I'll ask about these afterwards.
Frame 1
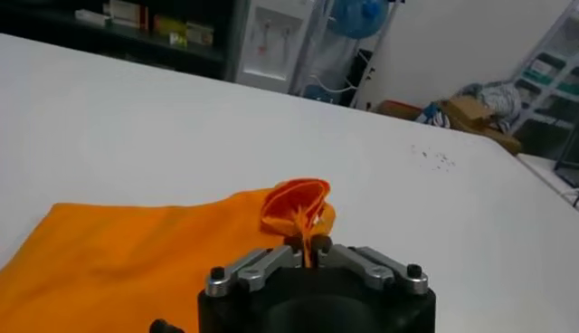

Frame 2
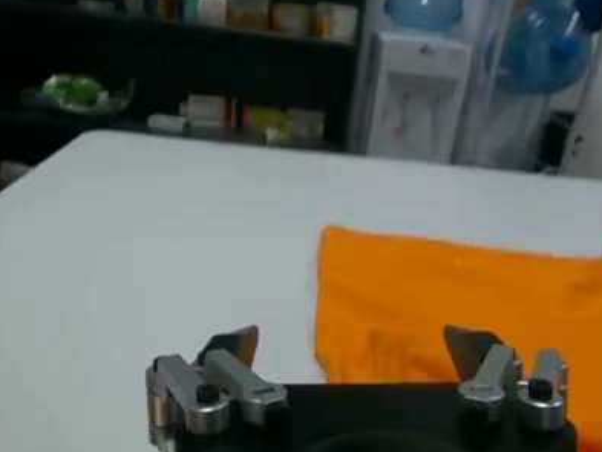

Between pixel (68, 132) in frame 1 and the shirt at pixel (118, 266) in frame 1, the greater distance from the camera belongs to pixel (68, 132) in frame 1.
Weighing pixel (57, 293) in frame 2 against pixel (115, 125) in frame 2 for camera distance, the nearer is pixel (57, 293) in frame 2.
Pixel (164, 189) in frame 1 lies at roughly 35 cm from the camera.
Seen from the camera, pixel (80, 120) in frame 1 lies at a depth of 40 cm.
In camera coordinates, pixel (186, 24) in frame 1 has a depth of 160 cm.
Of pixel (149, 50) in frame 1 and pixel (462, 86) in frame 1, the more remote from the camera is pixel (462, 86) in frame 1.
